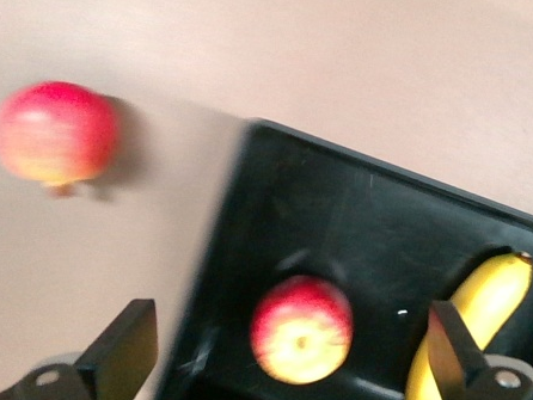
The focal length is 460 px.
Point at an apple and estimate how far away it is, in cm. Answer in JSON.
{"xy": [300, 328], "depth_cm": 32.6}
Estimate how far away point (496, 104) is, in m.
0.38
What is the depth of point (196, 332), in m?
0.34
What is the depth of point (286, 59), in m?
0.38
